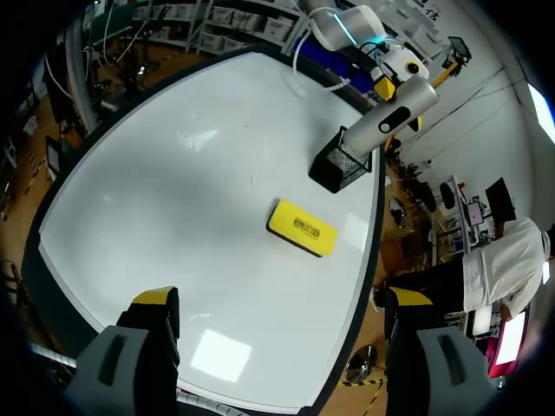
From the camera's point of view, is the spot at pixel (297,248) more than 70 centimetres away?
Answer: nope
what is distance of the spot at pixel (391,197) to the camera
Give it in centimetres.
Answer: about 187.0 centimetres
What is the distance between the camera and the eraser located at (303,227), in centimetres?
Answer: about 27.4 centimetres
The spot at pixel (439,204) farther than the spot at pixel (263,94) by, in centimetres?
Answer: about 189.0 centimetres
what is distance of the spot at pixel (205,173) to the camera
Give it in centimetres.
Answer: about 26.8 centimetres
Quick one: depth of the spot at pixel (182,70), in centimetres?
Answer: about 33.5 centimetres
